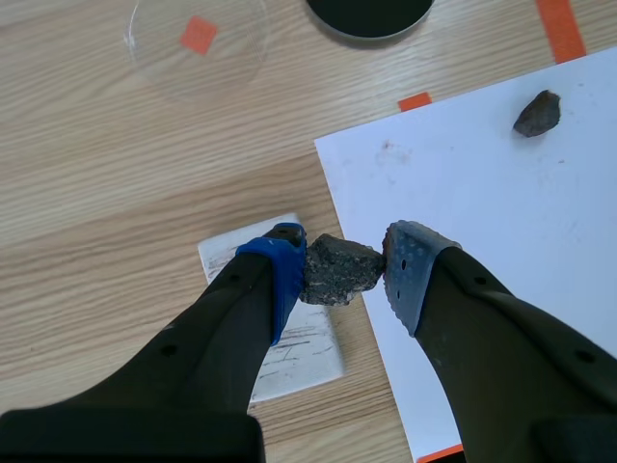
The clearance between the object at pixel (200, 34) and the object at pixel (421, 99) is 12 cm.
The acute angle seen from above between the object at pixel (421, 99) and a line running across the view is 18 deg.
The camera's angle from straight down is 4 deg.
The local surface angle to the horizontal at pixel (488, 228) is 0 deg.
